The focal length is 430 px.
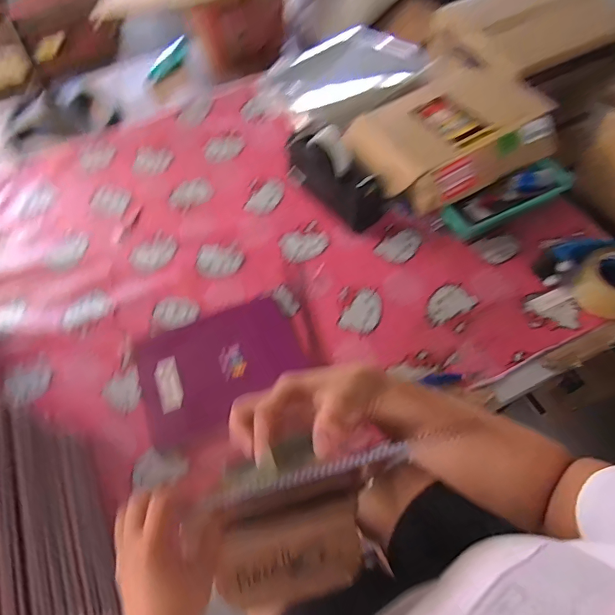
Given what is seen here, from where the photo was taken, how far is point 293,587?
485mm

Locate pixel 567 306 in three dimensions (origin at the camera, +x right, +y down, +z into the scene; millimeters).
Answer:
(409, 3, 691)

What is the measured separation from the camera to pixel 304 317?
2.296 feet

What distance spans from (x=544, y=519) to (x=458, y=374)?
0.28 metres

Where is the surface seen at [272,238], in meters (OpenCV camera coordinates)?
(-0.065, -0.122, 0.796)

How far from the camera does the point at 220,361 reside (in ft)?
2.13

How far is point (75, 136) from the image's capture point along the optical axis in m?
1.55

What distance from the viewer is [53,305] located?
72.8 cm

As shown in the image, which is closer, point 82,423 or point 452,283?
point 82,423

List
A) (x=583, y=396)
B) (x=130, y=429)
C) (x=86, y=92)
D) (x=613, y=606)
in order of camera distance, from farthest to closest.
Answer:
(x=86, y=92) → (x=583, y=396) → (x=130, y=429) → (x=613, y=606)

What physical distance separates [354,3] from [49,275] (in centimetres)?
154.5

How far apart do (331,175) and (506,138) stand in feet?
1.05

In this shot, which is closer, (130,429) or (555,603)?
(555,603)

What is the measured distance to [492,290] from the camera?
706 mm

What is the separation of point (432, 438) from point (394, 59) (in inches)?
35.23

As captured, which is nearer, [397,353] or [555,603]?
[555,603]

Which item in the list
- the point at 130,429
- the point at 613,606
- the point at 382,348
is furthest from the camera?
the point at 382,348

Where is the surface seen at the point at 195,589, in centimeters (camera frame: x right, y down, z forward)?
(-8.9, 22.3, 31.0)

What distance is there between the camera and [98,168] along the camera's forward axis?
914 millimetres

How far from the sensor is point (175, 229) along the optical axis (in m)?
0.81

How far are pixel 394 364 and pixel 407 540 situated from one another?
10.33 inches

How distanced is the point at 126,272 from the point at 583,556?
736mm

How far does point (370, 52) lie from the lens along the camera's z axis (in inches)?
39.54
